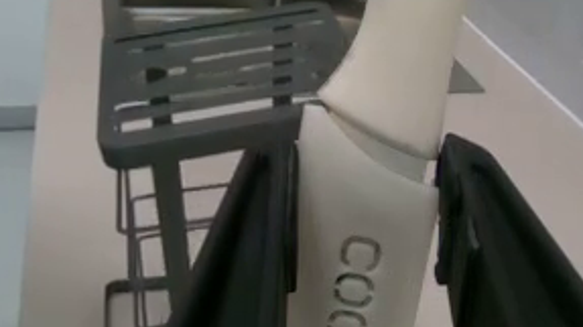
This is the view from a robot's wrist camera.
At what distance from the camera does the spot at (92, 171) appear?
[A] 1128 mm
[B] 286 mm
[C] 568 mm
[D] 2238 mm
C
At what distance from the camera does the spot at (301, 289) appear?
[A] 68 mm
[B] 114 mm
B
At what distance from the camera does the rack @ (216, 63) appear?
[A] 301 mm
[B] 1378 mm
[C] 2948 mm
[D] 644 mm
A
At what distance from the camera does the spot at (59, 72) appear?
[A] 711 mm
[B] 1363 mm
A
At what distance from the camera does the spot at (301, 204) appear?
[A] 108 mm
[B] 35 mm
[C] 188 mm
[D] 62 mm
A
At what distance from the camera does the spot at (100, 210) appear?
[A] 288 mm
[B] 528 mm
B
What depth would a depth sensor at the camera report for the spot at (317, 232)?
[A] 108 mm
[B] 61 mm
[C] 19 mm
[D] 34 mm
A
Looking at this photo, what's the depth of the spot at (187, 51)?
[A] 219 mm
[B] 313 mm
B
